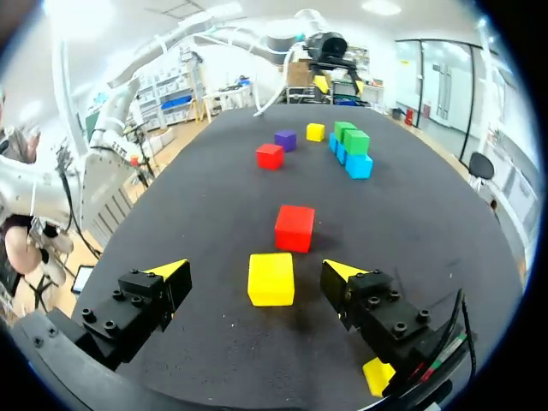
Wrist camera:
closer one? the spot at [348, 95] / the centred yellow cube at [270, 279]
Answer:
Should be the centred yellow cube at [270, 279].
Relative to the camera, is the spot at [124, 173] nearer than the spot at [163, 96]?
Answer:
Yep.
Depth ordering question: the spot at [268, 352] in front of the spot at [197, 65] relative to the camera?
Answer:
Yep.
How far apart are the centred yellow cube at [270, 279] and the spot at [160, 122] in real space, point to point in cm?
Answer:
It's about 475 centimeters.
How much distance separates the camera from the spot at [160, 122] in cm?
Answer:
The spot at [160, 122] sits about 366 centimeters away.
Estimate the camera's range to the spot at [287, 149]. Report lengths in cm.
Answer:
Roughly 32 centimeters from the viewpoint.
